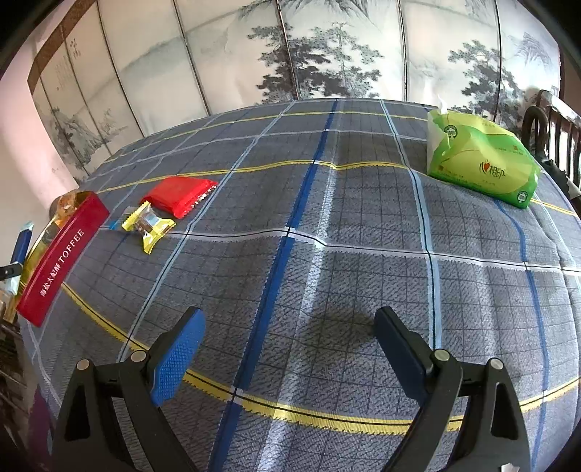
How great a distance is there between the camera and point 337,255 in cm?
14.6

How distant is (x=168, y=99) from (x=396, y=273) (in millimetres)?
1334

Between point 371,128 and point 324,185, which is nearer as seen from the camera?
point 324,185

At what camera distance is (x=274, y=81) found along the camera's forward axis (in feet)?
2.558

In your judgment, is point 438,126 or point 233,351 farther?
point 438,126

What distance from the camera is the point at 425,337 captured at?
10.0 cm

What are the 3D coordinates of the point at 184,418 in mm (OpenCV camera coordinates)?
(-60, 98, 89)

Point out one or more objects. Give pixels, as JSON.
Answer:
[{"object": "clear window", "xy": [149, 223]}]

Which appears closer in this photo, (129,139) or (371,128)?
(371,128)

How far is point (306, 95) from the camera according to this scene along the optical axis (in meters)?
0.807

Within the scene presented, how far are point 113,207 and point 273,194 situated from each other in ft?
0.967

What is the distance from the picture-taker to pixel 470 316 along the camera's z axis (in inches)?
3.87

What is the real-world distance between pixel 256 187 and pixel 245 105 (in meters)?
0.942

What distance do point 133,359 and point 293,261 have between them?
112 mm

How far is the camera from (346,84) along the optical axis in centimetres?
74.4

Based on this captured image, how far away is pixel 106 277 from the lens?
177 millimetres

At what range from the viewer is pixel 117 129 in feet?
3.336

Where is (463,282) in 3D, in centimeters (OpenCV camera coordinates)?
(11.4, 2.4, 11.3)
